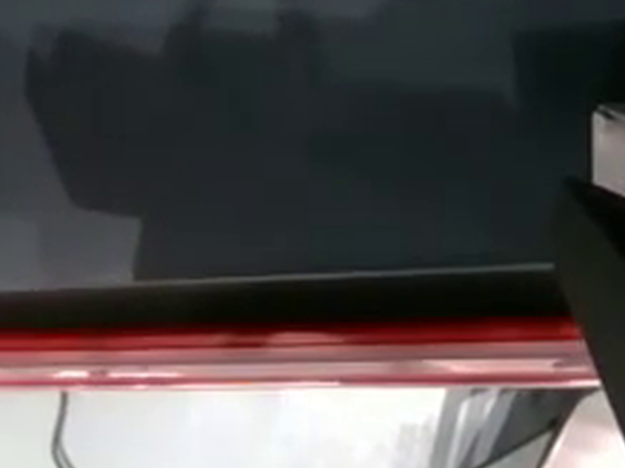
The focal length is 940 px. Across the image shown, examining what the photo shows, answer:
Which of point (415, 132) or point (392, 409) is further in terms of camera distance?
point (392, 409)

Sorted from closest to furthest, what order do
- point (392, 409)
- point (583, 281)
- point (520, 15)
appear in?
point (583, 281), point (520, 15), point (392, 409)

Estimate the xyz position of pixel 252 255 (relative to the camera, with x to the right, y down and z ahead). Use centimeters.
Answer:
(-1.2, 0.4, 17.7)

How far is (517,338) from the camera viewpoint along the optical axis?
0.575 ft

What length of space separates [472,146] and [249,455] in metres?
0.959

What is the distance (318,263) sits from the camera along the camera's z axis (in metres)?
0.175

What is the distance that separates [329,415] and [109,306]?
0.904 metres

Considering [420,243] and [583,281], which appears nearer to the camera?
[583,281]

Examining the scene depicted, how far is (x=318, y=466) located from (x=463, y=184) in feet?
3.111

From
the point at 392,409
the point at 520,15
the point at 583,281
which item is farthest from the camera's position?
the point at 392,409

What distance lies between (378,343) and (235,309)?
0.091ft

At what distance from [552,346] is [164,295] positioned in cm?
7.0

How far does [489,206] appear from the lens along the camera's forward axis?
0.171 meters

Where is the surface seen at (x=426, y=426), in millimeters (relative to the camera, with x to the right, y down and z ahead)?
(118, 209, 1053)

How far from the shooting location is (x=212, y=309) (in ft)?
0.601

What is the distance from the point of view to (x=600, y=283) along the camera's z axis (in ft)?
0.430

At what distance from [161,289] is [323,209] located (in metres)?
0.035

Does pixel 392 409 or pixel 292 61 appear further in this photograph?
pixel 392 409

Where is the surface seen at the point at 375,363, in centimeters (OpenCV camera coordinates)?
(1.1, 2.4, 17.9)

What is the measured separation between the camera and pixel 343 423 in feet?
3.486

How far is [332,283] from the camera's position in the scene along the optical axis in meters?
0.178

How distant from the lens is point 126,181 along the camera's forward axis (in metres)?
0.176

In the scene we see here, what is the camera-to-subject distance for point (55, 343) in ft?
0.605
